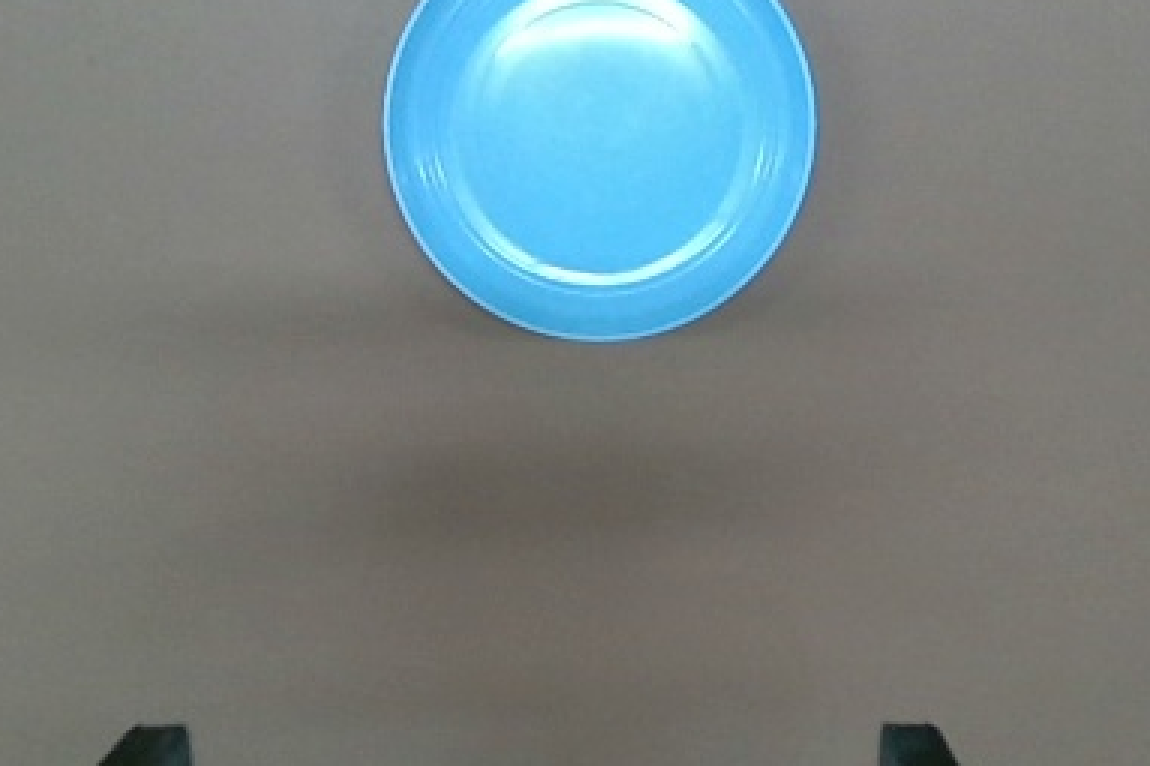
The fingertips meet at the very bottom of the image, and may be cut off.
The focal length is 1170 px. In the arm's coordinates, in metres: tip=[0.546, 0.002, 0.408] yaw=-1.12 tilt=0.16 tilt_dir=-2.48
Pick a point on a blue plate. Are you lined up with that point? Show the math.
Blue plate: pixel (599, 109)
Where the gripper would land: (561, 235)
Gap right in the picture ≈ 0.018 m
Gap up in the picture ≈ 0.059 m
Picture right, in the arm's axes = (cos(yaw), sin(yaw)) = (cos(-1.12), sin(-1.12)) = (0.436, -0.900)
Picture up, in the arm's axes = (-sin(yaw), cos(yaw)) = (0.900, 0.436)
Move = gap right × picture right + gap up × picture up = 0.018 × (0.436, -0.900) + 0.059 × (0.900, 0.436) = (0.061, 0.010) m
New position = tip + move = (0.546, 0.002) + (0.061, 0.010) = (0.607, 0.012) m
Distance to move = √(0.061² + 0.010²) = 0.062 m
Lined up (within 0.02 m)? 0.062 ≥ 0.02, so no
